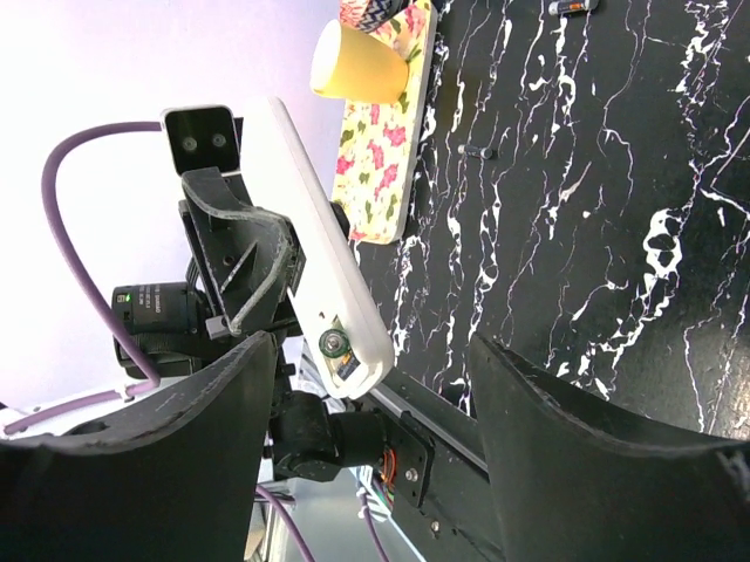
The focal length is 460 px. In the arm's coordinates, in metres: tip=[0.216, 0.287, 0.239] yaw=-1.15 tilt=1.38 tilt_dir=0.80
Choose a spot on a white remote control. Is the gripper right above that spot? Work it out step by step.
White remote control: at (336, 313)
Where the gripper would land: (737, 369)
Gap right in the image ~ -0.023 m
Gap up in the image ~ 0.015 m
Image right, in the arm's axes = (cos(yaw), sin(yaw)) = (cos(-1.15), sin(-1.15)) = (0.408, -0.913)
Image up, in the arm's axes = (-sin(yaw), cos(yaw)) = (0.913, 0.408)
Move = gap right * image right + gap up * image up = -0.023 * (0.408, -0.913) + 0.015 * (0.913, 0.408) = (0.004, 0.027) m
Goal = tip + move = (0.216, 0.287) + (0.004, 0.027) = (0.220, 0.314) m
Length of the move = sqrt(0.004**2 + 0.027**2) = 0.027 m
Lined up (within 0.02 m)? 0.027 >= 0.02, so no
